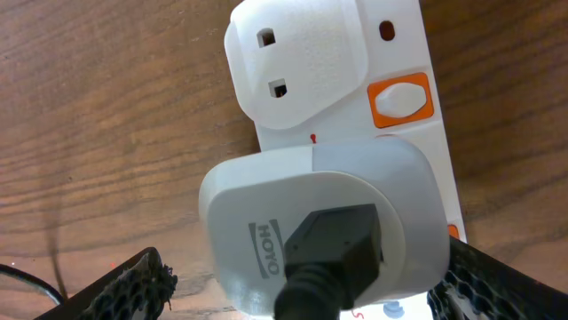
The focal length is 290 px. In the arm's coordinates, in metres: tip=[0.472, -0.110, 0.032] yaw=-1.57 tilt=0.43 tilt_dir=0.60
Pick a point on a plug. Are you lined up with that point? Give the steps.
Plug: pixel (296, 47)
Spot straight below the gripper: (280, 264)
Error right in the image ≈ 0.003 m
Error up in the image ≈ 0.072 m
Image right, in the arm's axes = (cos(yaw), sin(yaw)) = (cos(-1.57), sin(-1.57)) = (0.001, -1.000)
Image up, in the arm's axes = (-sin(yaw), cos(yaw)) = (1.000, 0.001)
Move = error right × image right + error up × image up = 0.003 × (0.001, -1.000) + 0.072 × (1.000, 0.001) = (0.072, -0.003) m
New position = tip + move = (0.472, -0.110) + (0.072, -0.003) = (0.544, -0.113) m
Distance to move = √(0.072² + (-0.003)²) = 0.072 m
Lined up (within 0.02 m)? 0.072 ≥ 0.02, so no
